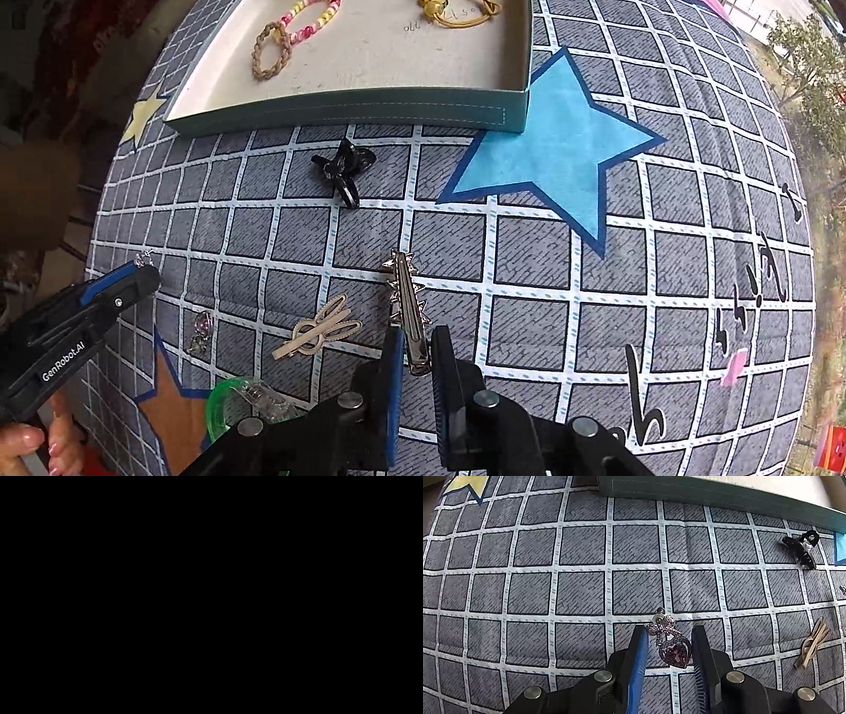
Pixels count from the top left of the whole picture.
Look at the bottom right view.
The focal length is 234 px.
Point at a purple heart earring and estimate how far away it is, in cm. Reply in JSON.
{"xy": [673, 646], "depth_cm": 12.6}
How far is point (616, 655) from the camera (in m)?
0.095
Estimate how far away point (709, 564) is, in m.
0.184
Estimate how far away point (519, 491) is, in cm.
18.5
